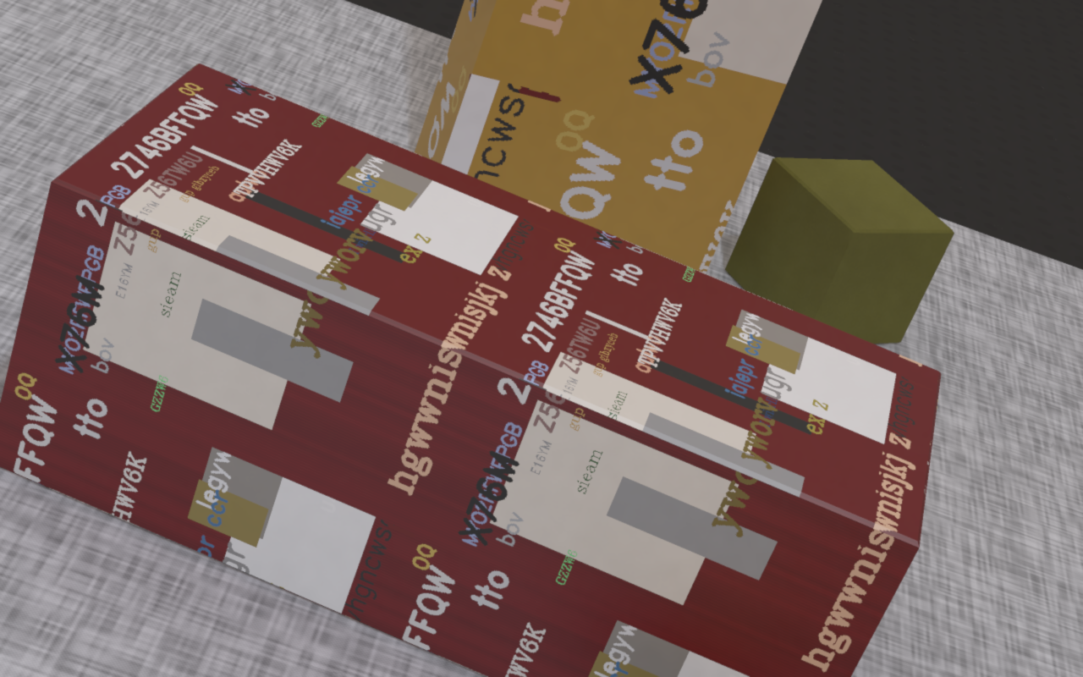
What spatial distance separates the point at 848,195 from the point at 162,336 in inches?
10.40

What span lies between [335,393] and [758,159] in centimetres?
34.5

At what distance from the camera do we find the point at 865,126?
2.57 metres

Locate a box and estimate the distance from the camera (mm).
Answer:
[456,405], 401 mm

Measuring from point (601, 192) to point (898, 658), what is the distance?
0.18 m

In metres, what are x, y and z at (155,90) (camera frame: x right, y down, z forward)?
(-0.118, -0.076, 0.612)

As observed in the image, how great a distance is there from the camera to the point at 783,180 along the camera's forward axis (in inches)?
24.05

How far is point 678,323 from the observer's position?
0.43 m

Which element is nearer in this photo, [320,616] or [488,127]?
[320,616]

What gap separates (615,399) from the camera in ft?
1.31

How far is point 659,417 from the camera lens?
1.308 ft

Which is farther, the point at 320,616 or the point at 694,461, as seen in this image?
the point at 320,616

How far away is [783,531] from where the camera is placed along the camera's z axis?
39.6 centimetres

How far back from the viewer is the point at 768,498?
39.4cm

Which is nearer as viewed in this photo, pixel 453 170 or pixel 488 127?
pixel 453 170

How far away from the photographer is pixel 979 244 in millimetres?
721

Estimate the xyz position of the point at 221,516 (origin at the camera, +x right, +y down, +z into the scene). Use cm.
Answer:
(-6.8, 3.8, 42.7)

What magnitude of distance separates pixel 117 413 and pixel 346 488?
51 mm
